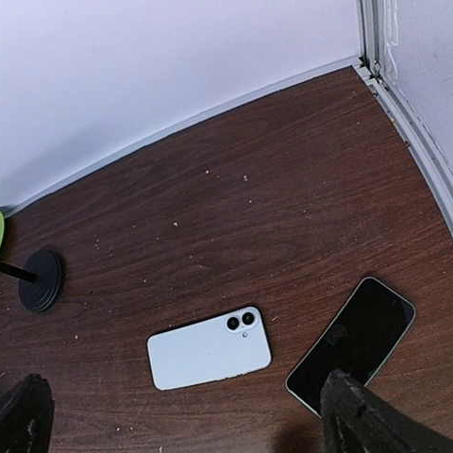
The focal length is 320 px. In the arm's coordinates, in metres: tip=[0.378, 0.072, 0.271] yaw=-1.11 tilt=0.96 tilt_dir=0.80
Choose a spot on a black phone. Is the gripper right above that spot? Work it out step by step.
Black phone: pixel (359, 340)
Going straight down, the gripper lands at: (292, 374)
Error right in the picture ≈ 0.074 m
Error up in the picture ≈ 0.025 m
Picture right, in the arm's axes = (cos(yaw), sin(yaw)) = (cos(-1.11), sin(-1.11)) = (0.445, -0.896)
Picture up, in the arm's axes = (-sin(yaw), cos(yaw)) = (0.896, 0.445)
Move = error right × picture right + error up × picture up = 0.074 × (0.445, -0.896) + 0.025 × (0.896, 0.445) = (0.055, -0.055) m
Goal = tip + move = (0.378, 0.072) + (0.055, -0.055) = (0.433, 0.017) m
Distance to move = √(0.055² + (-0.055)²) = 0.078 m
Lined up (within 0.02 m)? 0.078 ≥ 0.02, so no
